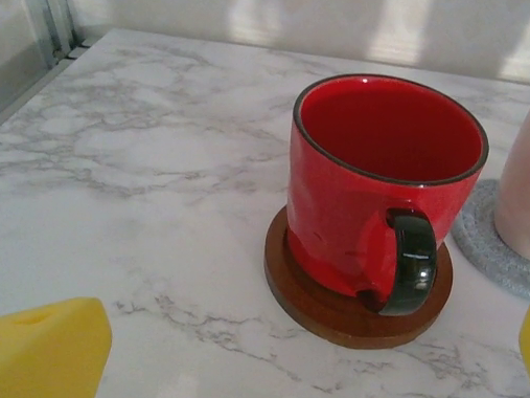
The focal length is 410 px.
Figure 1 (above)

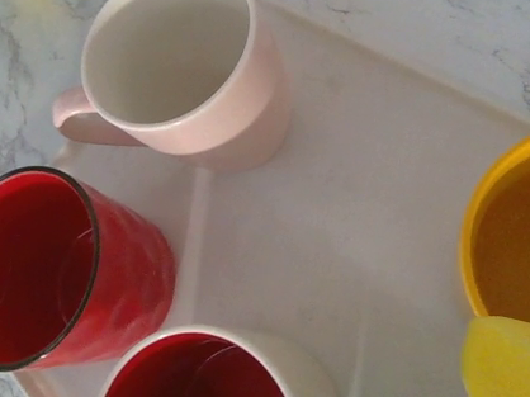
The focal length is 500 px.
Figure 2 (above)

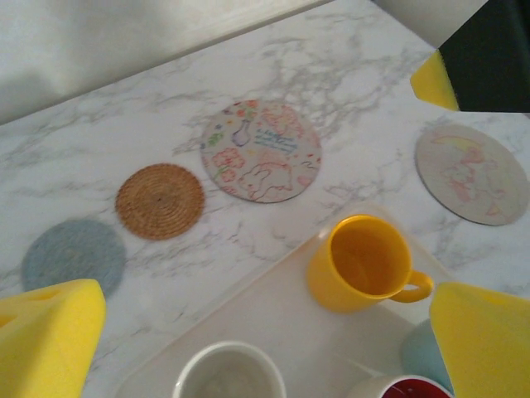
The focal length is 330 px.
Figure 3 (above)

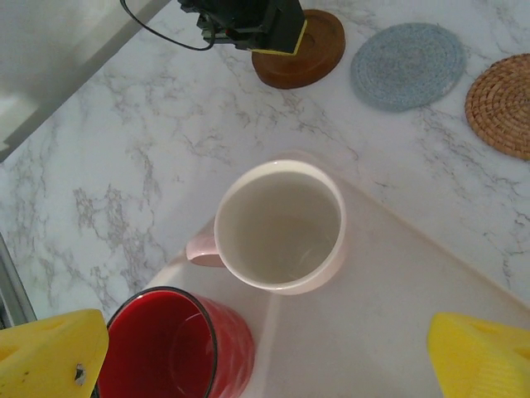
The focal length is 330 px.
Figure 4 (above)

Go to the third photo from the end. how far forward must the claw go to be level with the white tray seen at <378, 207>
14.6 cm
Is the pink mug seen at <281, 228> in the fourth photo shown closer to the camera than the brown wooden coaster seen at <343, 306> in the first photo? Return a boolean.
false
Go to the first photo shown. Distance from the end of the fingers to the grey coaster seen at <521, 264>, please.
20.2 cm
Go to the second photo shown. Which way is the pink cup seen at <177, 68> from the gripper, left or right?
left
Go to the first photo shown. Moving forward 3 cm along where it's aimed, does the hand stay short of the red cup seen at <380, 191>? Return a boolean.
true
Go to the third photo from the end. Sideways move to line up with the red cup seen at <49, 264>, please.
left by 9.7 cm
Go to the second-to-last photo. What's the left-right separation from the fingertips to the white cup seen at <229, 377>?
left by 3.7 cm
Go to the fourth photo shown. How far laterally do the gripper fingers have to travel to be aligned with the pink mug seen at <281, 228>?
right by 1.1 cm
